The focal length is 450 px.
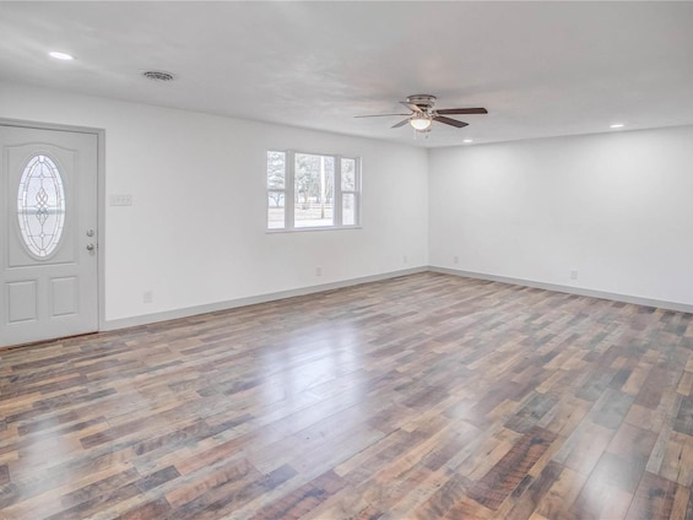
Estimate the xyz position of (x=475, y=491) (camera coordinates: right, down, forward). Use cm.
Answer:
(64, 116, 224)

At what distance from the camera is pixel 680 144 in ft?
19.3

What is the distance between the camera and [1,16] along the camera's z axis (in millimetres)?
2627

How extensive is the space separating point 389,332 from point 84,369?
2.93 meters

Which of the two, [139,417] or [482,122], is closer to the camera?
[139,417]

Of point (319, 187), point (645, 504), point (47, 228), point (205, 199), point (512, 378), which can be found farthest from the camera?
point (319, 187)

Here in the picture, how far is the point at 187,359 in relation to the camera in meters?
4.02

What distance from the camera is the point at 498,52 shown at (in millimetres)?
3111

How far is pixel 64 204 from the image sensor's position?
452cm

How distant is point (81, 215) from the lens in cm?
463

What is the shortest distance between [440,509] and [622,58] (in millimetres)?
3208

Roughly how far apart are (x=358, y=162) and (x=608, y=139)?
3735 millimetres

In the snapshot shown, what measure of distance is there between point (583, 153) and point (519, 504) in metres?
6.07

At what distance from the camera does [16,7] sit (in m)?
2.51

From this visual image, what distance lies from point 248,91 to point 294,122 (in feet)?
5.50

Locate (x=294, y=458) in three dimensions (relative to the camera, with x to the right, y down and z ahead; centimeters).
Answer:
(-29, 112, 252)

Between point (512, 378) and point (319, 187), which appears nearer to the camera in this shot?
point (512, 378)

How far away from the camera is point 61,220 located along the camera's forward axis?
14.8 feet

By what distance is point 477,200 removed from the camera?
8.18 m

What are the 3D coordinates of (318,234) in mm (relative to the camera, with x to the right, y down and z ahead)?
(-441, -392, 6982)

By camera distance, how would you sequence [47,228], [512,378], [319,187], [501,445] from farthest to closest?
[319,187] → [47,228] → [512,378] → [501,445]

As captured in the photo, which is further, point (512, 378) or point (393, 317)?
point (393, 317)

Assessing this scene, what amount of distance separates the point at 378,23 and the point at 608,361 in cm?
350
